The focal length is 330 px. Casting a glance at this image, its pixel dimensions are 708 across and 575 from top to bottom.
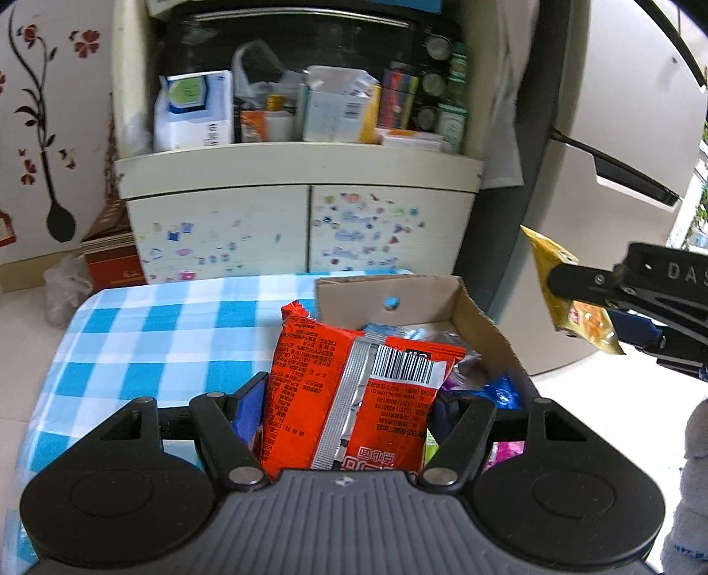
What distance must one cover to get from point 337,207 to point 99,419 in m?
0.41

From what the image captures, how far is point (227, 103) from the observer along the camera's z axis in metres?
0.35

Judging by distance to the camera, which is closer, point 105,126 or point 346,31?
point 346,31

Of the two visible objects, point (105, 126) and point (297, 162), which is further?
point (105, 126)

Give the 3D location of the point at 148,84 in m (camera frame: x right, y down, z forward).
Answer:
(-0.289, -0.326, 0.340)

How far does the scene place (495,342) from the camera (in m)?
0.34

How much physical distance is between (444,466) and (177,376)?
345mm

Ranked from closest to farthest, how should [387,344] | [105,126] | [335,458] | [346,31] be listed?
[335,458] → [387,344] → [346,31] → [105,126]

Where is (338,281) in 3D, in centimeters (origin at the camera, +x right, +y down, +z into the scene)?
(-0.6, -2.5, 36.0)

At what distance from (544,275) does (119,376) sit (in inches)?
16.72

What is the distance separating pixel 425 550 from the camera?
0.04 m

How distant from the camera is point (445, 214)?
1.614 feet

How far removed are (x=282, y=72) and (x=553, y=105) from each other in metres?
0.41

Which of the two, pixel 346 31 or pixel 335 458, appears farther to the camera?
pixel 346 31

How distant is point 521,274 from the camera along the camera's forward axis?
0.48m

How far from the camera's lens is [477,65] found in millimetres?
378

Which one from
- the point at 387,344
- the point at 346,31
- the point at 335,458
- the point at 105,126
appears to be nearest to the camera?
the point at 335,458

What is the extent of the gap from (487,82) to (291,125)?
30.2cm

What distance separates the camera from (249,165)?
383 millimetres

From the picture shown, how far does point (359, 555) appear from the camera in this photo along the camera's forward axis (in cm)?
4.0

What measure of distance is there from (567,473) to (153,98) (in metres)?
0.56

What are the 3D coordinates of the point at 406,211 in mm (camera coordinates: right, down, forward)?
(95, -140, 477)

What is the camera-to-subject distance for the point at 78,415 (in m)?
0.27
